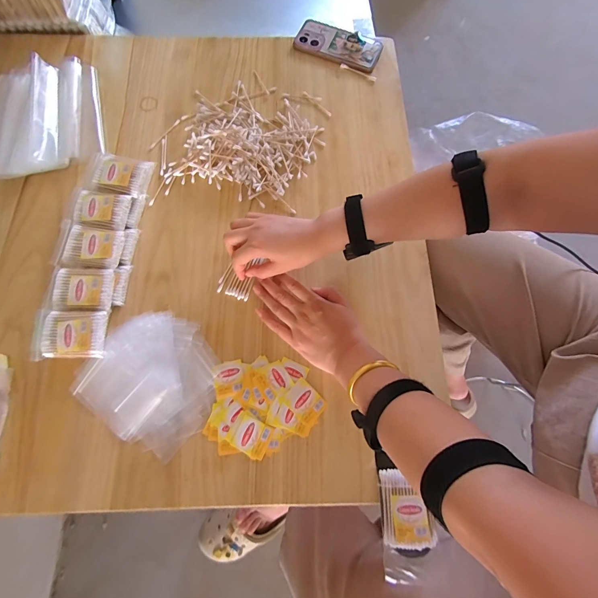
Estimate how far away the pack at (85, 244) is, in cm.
44.9
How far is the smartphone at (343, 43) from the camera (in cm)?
61.1
